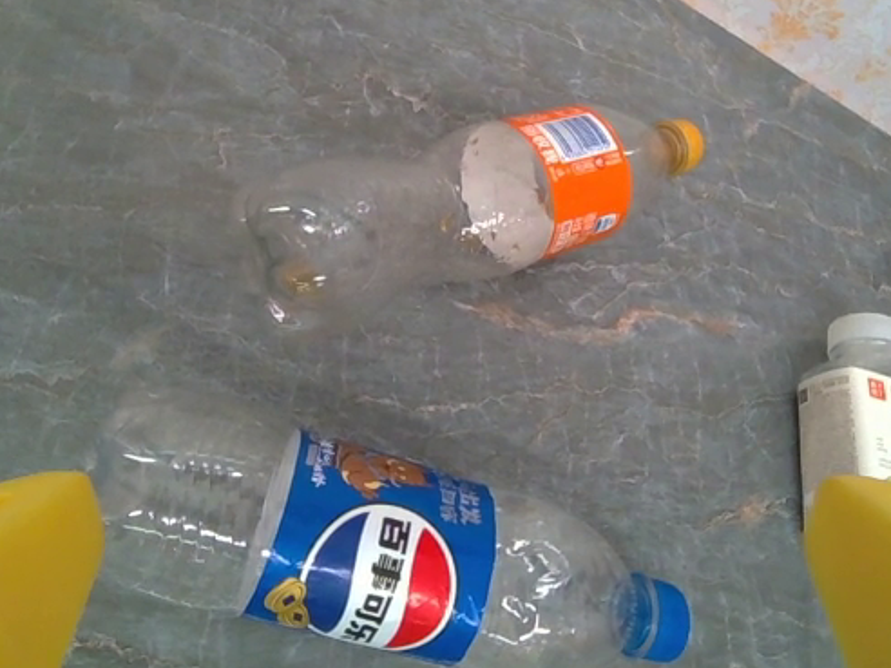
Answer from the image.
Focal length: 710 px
Which side should the gripper move toward to decrease its distance from the blue-labelled bottle near [381, 562]?
A: right
B: left
Answer: B
To be placed on the blue-labelled bottle near [381, 562], does the orange-labelled bottle near [471, 200] have to go down or up in the frame?
A: down
B: up
Answer: A
